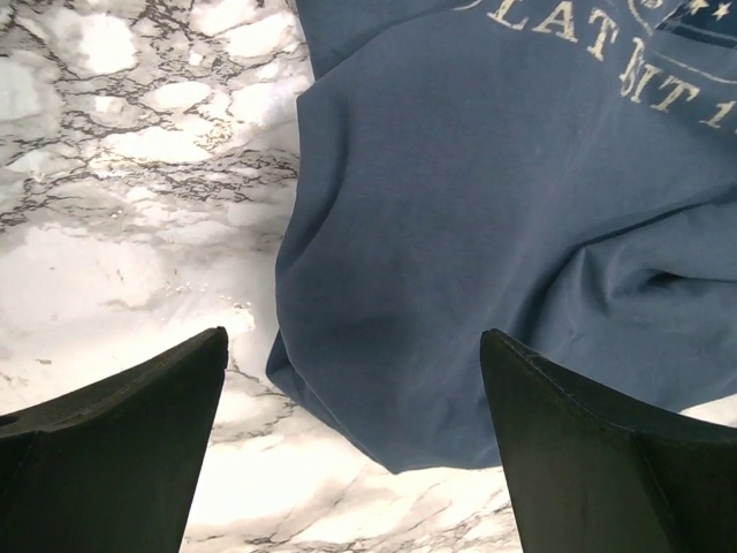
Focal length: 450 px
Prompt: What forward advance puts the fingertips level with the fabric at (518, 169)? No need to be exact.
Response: About 8 cm

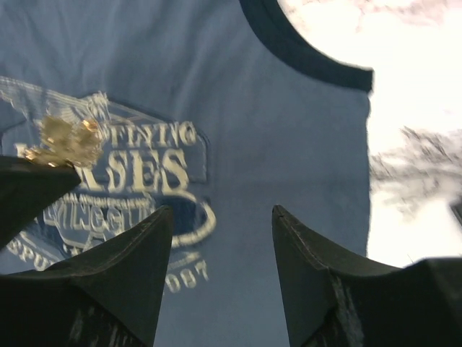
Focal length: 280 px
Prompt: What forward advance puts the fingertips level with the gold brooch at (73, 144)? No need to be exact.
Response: About 5 cm

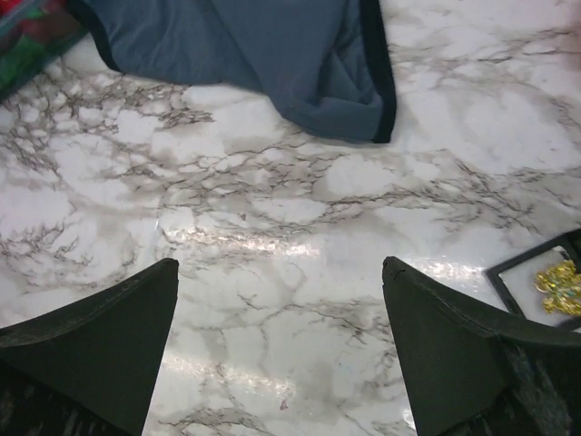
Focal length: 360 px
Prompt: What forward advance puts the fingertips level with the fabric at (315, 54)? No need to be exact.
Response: About 26 cm

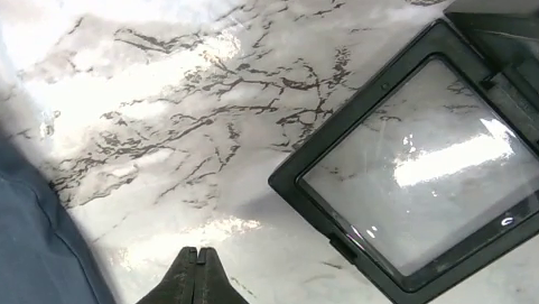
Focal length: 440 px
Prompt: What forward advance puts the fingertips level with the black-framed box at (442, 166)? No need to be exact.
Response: About 2 cm

